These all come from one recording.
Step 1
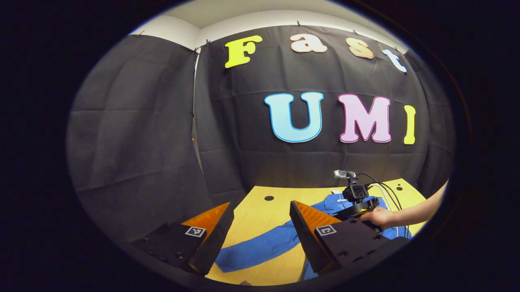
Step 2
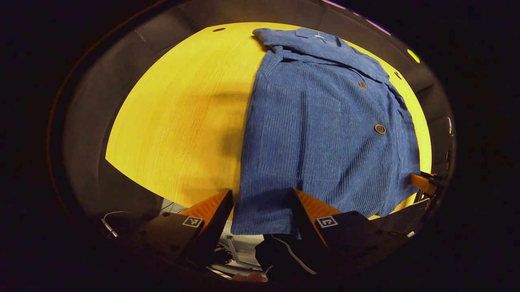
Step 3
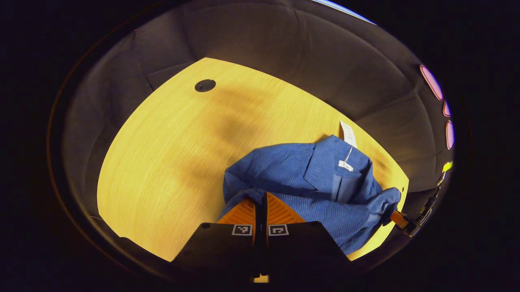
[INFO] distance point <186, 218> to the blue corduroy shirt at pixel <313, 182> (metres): 0.253
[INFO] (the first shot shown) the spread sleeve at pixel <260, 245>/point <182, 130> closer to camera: spread sleeve at pixel <260, 245>
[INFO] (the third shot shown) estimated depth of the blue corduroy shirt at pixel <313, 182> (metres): 0.234
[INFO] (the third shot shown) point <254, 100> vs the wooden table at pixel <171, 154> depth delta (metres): 0.074
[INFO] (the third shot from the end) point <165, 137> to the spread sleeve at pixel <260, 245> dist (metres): 0.789
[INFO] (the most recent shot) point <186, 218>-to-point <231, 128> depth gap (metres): 0.082
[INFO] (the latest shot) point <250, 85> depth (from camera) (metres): 0.311
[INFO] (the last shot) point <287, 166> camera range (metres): 0.239
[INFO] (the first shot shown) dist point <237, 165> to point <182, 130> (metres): 0.480
